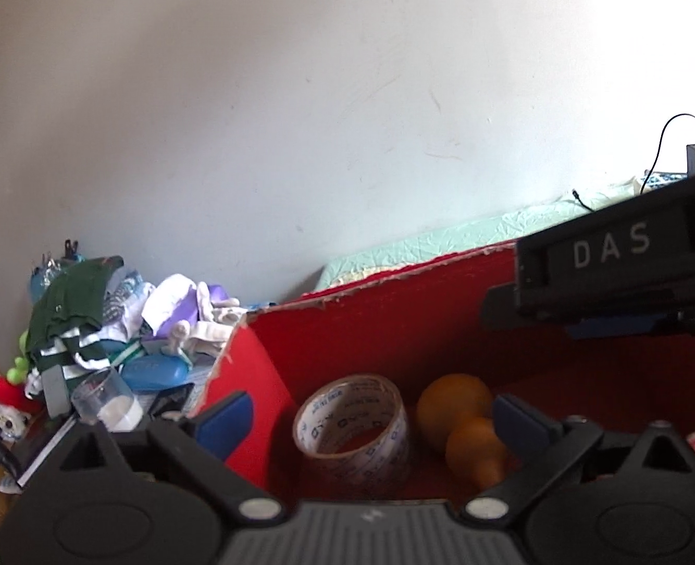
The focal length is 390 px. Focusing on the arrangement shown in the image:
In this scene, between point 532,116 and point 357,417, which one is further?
point 532,116

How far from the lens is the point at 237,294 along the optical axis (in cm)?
79.2

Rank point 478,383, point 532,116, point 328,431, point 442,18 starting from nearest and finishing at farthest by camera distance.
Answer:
point 478,383, point 328,431, point 442,18, point 532,116

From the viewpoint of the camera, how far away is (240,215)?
2.339 feet

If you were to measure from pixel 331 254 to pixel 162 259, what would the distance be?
1.221 ft

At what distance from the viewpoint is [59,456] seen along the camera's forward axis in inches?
2.64

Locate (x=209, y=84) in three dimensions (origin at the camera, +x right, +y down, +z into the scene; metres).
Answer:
(-0.252, -0.356, 0.601)

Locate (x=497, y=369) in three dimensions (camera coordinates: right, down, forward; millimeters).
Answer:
(124, 72, 299)

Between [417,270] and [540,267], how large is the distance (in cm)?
17.7

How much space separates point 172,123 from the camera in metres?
0.639

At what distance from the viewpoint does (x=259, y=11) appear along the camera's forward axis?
534mm

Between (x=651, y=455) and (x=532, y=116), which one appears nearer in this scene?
(x=651, y=455)

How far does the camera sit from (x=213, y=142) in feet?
2.139

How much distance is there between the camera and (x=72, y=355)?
52.6 cm

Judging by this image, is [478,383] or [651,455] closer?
[651,455]

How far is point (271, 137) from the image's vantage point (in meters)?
0.641

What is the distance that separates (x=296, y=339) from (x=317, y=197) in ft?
1.403

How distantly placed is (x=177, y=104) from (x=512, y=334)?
67.6 cm

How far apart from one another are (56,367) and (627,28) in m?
1.164

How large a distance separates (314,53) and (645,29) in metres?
0.622

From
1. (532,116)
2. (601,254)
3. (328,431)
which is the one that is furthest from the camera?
(532,116)

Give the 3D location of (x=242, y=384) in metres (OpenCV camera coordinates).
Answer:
(-0.076, 0.072, 0.266)

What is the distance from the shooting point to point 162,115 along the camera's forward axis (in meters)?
0.633
